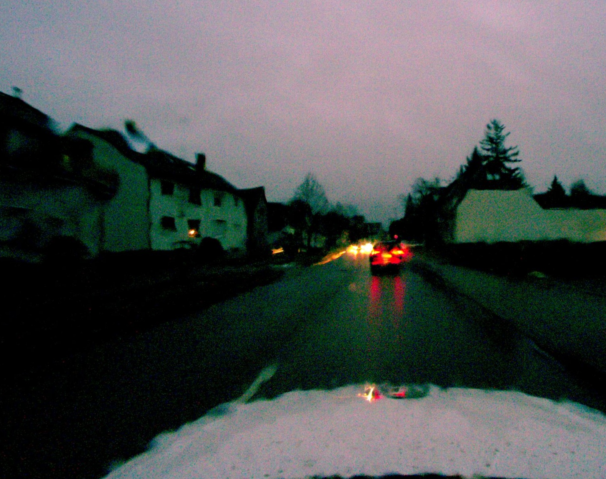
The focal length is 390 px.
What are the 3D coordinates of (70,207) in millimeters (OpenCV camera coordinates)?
(-10117, -1396, 20431)

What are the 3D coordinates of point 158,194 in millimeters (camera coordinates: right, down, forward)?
(-10519, -3380, 32939)

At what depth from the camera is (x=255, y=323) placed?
8.07 metres

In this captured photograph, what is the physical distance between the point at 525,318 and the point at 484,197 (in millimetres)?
35996

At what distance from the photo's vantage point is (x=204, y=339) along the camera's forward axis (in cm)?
711

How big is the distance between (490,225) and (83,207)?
114 ft

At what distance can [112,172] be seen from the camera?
3232 centimetres

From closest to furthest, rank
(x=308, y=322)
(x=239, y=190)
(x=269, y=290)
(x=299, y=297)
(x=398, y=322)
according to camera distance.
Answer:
(x=398, y=322) < (x=308, y=322) < (x=299, y=297) < (x=269, y=290) < (x=239, y=190)

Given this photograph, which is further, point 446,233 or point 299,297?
point 446,233

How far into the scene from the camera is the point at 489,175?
39369mm

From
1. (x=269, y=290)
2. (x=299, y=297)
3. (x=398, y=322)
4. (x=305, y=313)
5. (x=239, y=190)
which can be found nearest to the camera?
(x=398, y=322)

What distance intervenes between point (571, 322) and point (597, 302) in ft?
6.05

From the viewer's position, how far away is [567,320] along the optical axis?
6.05 m

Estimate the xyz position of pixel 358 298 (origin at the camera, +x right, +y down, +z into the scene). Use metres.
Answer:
(1.56, 1.61, 10.69)

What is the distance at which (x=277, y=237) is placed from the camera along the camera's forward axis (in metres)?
66.4

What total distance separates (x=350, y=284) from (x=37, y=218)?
44.4ft

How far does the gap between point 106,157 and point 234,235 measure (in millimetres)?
14577

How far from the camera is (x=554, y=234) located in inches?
1436

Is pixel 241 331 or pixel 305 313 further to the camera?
pixel 305 313

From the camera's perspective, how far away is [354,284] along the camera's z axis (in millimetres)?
14302

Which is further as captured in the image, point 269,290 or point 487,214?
point 487,214

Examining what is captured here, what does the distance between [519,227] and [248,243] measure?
96.7 ft

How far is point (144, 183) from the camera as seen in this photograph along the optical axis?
1247 inches
